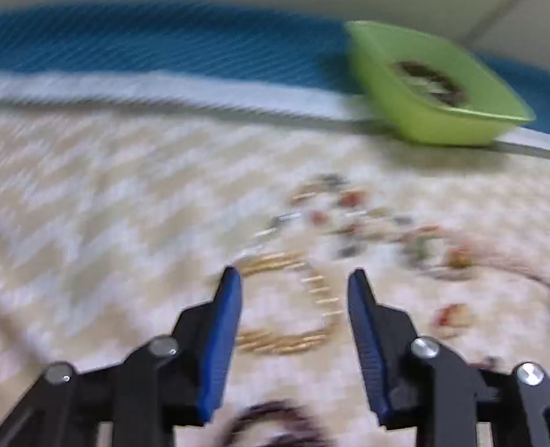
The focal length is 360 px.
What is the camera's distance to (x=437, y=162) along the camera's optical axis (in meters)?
0.287

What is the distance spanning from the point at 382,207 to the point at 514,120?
0.576 ft

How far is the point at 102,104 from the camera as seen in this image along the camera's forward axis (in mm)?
247

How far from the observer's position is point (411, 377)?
0.233 feet

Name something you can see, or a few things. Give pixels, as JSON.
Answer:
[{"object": "brown bead bracelet", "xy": [431, 84]}, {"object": "gold chain bracelet", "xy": [288, 312]}]

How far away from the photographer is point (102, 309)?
163mm

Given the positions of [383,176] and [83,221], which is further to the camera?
[383,176]

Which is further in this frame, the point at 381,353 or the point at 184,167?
the point at 184,167

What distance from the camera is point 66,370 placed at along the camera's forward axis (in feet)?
0.224

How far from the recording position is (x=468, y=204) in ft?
0.866

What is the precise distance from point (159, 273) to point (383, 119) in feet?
0.775

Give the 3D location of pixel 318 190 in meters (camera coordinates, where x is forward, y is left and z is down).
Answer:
(0.239, -0.029, -0.022)

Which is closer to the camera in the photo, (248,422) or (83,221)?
(248,422)

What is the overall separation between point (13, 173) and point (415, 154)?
31.1cm

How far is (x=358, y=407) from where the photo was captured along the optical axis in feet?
0.528

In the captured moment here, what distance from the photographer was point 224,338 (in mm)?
89

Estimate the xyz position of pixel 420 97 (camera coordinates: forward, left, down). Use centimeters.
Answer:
(24.7, -11.1, -9.5)

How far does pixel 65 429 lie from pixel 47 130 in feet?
0.773
